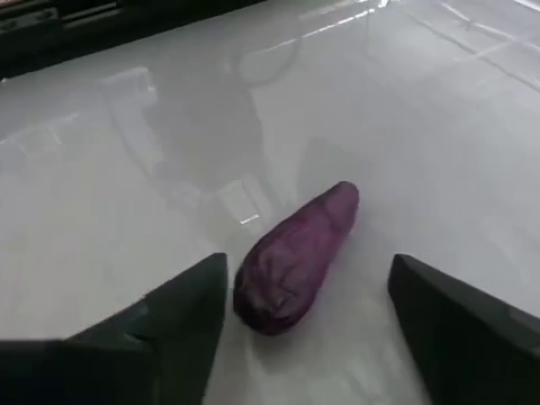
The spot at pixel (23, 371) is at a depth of 1.4 inches.
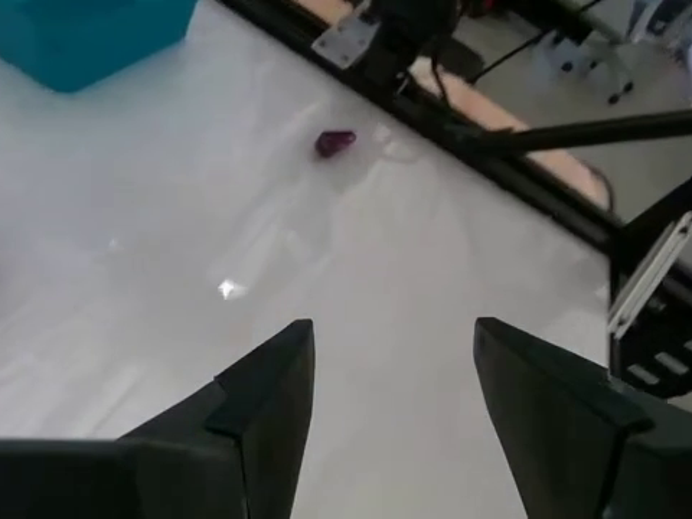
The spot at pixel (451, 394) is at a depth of 14.4 inches.
